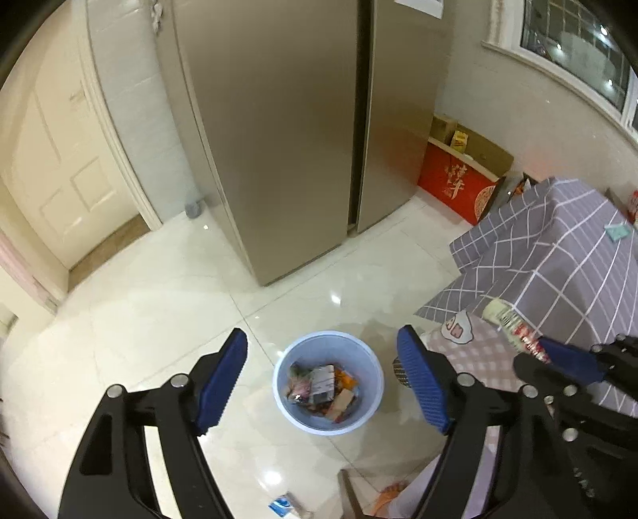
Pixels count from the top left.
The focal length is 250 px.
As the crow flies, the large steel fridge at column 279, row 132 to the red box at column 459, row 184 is 97.5 cm.
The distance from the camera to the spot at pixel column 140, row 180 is 92.9 cm.
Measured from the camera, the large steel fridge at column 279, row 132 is 50.8 cm away.
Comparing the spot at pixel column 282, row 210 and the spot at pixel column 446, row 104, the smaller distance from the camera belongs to the spot at pixel column 282, row 210.
